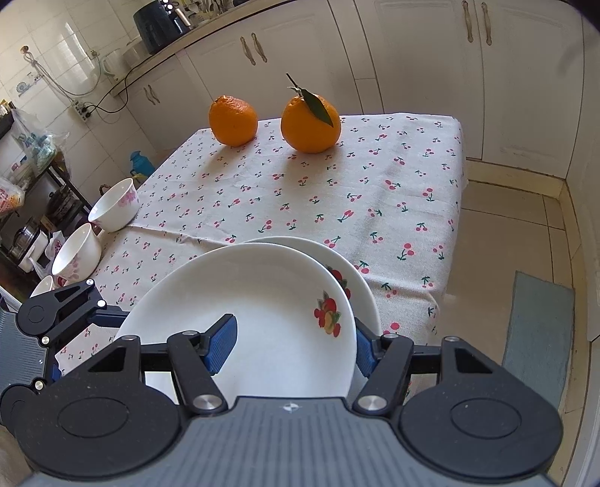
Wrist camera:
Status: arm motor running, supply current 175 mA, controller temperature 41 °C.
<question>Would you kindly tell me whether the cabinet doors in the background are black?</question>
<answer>No, they are white.</answer>
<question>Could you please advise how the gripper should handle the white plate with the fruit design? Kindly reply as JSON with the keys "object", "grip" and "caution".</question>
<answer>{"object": "white plate with fruit design", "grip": "hold it gently but securely by the rim and keep it level", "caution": "move slowly and set it down softly, as it may chip or break"}</answer>
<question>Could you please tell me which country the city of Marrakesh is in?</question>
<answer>Morocco.</answer>
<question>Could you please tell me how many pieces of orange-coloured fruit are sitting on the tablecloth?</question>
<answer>There are two pieces of orange-coloured fruit on the tablecloth.</answer>
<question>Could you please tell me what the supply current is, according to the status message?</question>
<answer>The supply current is 175 mA.</answer>
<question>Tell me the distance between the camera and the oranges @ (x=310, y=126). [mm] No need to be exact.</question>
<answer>315</answer>
